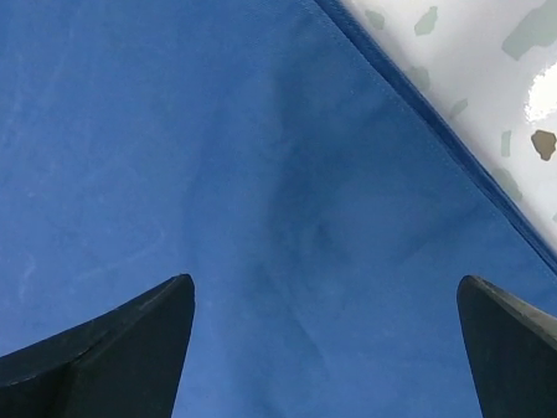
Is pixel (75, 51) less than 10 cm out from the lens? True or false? false
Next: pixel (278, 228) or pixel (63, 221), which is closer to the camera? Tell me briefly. Of pixel (278, 228) and pixel (63, 221), the one in front from the camera's view is pixel (278, 228).
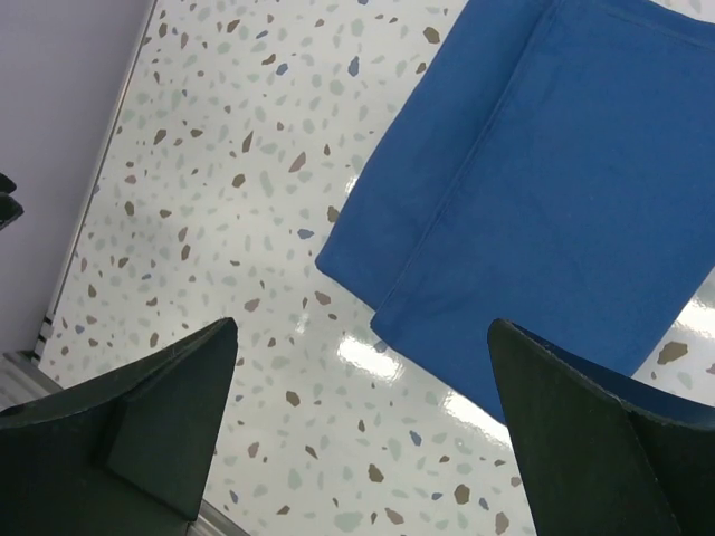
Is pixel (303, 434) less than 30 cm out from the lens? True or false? false
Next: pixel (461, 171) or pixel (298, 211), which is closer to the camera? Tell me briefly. Of pixel (461, 171) and pixel (298, 211), the one in front from the camera's view is pixel (461, 171).
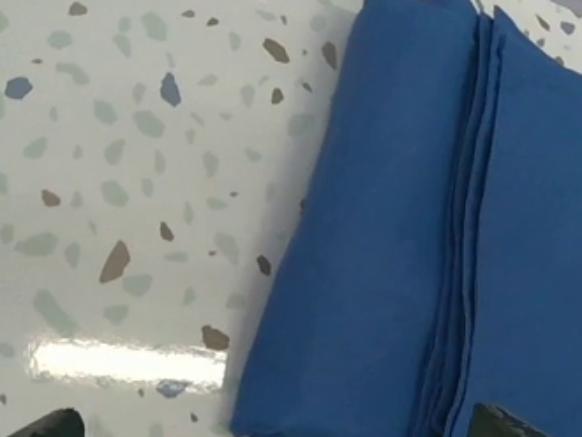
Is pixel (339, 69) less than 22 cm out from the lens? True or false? false
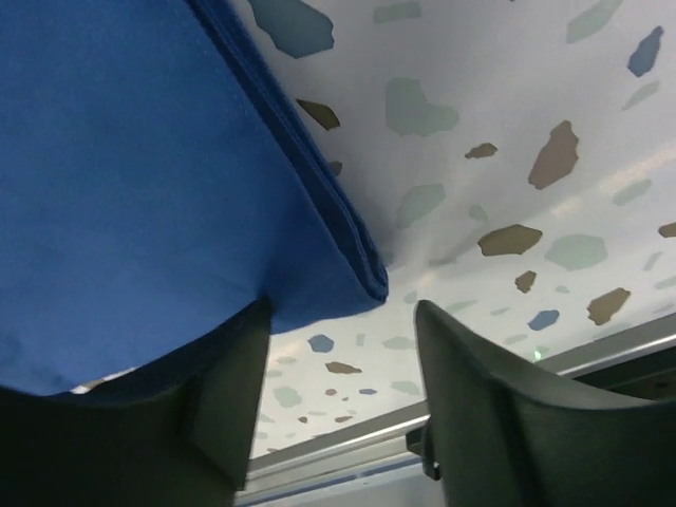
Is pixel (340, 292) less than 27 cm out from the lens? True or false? true
